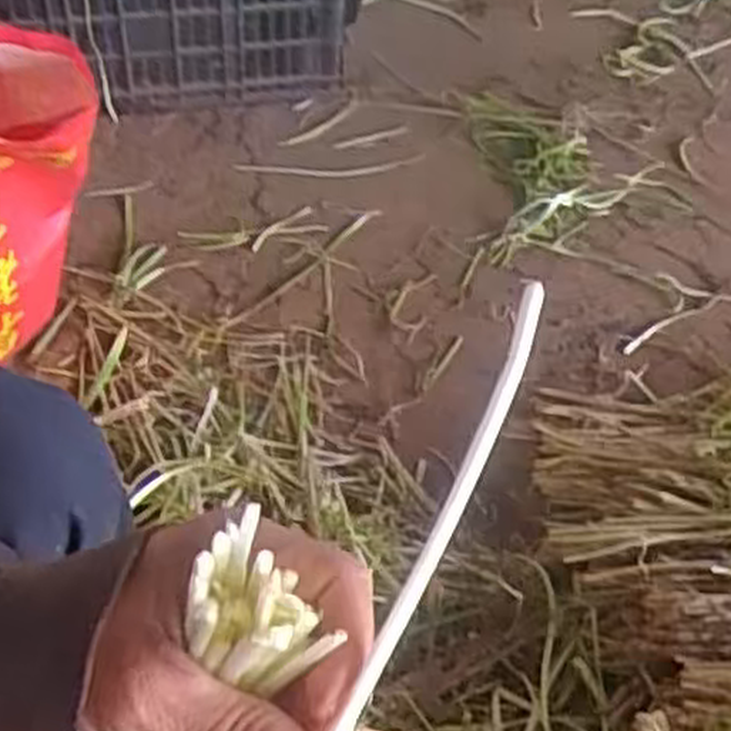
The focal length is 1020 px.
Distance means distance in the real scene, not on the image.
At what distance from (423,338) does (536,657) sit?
40.9cm

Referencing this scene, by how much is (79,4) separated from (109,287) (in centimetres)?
35.3

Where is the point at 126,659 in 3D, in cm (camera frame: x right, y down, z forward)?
(-6.4, 7.9, 26.9)

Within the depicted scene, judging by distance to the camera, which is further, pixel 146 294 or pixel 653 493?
pixel 146 294

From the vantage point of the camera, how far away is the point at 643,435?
1.03m

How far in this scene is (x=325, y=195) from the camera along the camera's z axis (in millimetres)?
1271

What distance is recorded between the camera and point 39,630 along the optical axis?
0.28 meters

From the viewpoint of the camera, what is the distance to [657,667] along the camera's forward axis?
2.421 feet

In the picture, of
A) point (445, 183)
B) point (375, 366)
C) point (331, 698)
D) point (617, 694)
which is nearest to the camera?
point (331, 698)

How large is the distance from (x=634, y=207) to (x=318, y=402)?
1.739ft

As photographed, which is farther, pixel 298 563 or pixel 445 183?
pixel 445 183

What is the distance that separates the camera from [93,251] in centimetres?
119.9

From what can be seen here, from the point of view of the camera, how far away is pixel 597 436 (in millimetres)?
1027

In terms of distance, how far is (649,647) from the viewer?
75.3cm

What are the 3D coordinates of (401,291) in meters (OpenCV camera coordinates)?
(0.041, -0.082, 1.167)

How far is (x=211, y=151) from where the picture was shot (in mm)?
1325

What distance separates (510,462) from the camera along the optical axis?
1035mm

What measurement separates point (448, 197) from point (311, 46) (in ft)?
0.91

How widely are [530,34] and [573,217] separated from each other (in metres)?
0.48

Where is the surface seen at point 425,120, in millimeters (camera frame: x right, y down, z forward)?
(81, -326, 1401)

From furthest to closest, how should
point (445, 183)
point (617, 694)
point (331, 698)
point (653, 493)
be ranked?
point (445, 183)
point (653, 493)
point (617, 694)
point (331, 698)

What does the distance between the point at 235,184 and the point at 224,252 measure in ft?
0.41

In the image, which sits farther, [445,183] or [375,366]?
[445,183]
